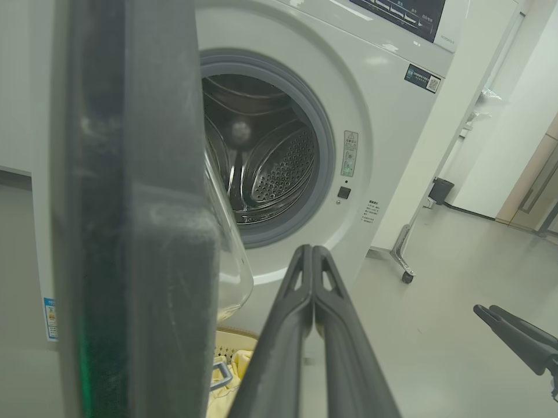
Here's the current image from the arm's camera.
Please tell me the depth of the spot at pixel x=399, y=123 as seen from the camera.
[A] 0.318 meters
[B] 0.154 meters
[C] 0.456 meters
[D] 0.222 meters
[C]
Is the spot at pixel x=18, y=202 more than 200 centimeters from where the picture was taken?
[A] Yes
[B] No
[B]
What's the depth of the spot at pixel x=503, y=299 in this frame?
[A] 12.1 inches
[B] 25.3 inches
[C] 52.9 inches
[C]
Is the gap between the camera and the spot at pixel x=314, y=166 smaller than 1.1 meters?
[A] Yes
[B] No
[A]
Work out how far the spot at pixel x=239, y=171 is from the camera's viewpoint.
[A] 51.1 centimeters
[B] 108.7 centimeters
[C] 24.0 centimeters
[A]
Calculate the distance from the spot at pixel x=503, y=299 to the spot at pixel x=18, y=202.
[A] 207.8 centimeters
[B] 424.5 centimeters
[A]
